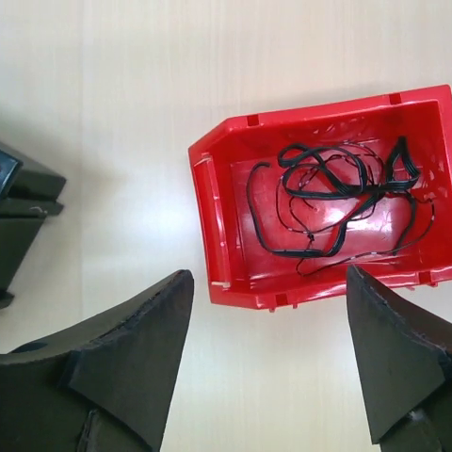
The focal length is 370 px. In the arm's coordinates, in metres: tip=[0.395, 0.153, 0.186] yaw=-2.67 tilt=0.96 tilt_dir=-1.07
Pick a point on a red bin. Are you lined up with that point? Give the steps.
Red bin: at (251, 278)
Spot straight below the gripper: (284, 267)
Error right in the picture ≈ -0.026 m
Error up in the picture ≈ -0.008 m
Picture right, in the arm's axes = (cos(yaw), sin(yaw)) = (cos(-2.67), sin(-2.67)) = (-0.891, -0.454)
Picture up, in the arm's axes = (-sin(yaw), cos(yaw)) = (0.454, -0.891)
Move = error right × picture right + error up × picture up = -0.026 × (-0.891, -0.454) + (-0.008) × (0.454, -0.891) = (0.020, 0.019) m
Target = tip + move = (0.395, 0.153) + (0.020, 0.019) = (0.415, 0.172) m
Length of the move = √(0.020² + 0.019²) = 0.028 m
Lined up (within 0.02 m)? 0.028 ≥ 0.02, so no
